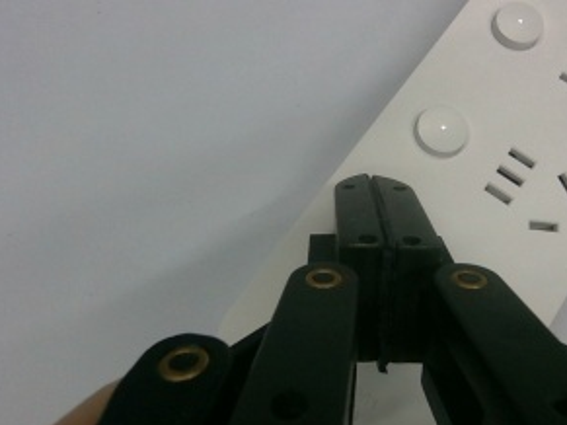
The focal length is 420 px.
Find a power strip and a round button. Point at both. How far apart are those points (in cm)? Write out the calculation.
Power strip: pixel (550, 117), depth ≈ 12.3 cm
Round button: pixel (443, 129), depth ≈ 12.1 cm
Difference in the image plane ≈ 3.2 cm
Depth difference = 12.3 - 12.1 = 0.2 cm
Straight-line distance = √(difference in the image plane² + depth difference²) = √(3.2² + 0.2²) = 3.2 cm
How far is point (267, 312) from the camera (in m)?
0.097
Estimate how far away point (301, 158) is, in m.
0.149
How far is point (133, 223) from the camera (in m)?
0.143
